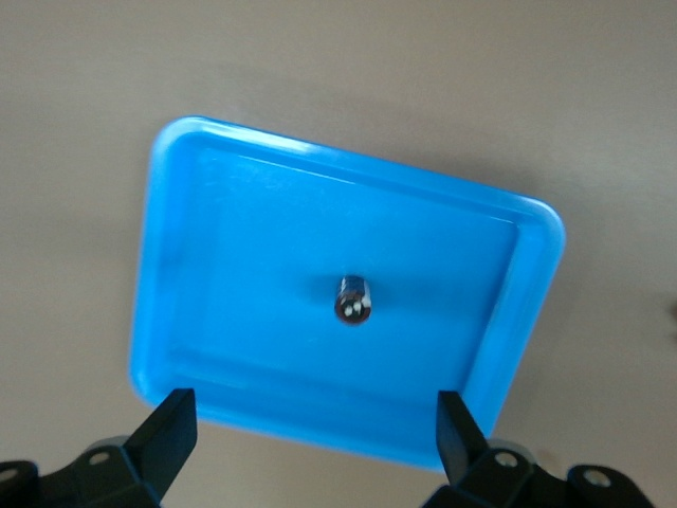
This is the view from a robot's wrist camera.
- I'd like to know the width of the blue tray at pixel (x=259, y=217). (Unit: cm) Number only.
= 33.2
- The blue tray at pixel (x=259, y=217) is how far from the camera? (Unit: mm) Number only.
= 352
